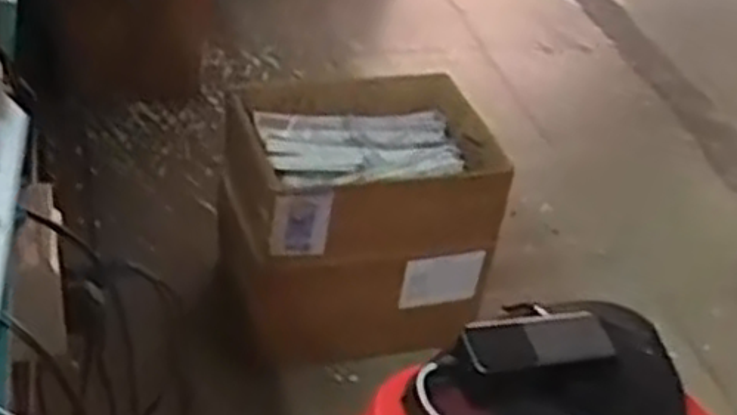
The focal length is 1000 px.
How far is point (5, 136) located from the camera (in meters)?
0.196

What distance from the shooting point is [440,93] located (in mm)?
1503

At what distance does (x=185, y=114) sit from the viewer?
1.932m

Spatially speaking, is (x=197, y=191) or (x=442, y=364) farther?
(x=197, y=191)

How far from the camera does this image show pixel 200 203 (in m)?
1.761

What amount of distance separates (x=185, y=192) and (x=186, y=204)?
2.5 centimetres

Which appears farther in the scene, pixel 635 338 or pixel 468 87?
pixel 468 87

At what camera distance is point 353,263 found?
4.495ft

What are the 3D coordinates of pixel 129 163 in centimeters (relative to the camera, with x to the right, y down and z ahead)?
(-43.9, -8.1, 182.5)

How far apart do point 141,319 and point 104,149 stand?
1188mm

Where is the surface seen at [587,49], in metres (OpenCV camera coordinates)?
(0.544, -0.393, 2.493)

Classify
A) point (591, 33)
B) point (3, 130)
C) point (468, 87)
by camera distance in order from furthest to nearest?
point (591, 33), point (468, 87), point (3, 130)

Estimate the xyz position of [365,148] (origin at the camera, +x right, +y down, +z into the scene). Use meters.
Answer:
(-0.004, -0.087, 1.462)

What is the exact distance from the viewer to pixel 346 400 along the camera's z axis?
4.651ft

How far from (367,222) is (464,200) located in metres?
0.131

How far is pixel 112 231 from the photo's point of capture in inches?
66.76

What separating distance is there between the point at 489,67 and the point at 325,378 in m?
0.996

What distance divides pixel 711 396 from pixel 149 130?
44.13 inches

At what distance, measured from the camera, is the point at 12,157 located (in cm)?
19.8

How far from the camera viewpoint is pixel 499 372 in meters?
0.842

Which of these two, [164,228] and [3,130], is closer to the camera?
[3,130]

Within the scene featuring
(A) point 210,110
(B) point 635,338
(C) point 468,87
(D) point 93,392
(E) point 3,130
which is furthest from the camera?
(C) point 468,87

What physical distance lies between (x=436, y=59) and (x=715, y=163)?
2.141 ft
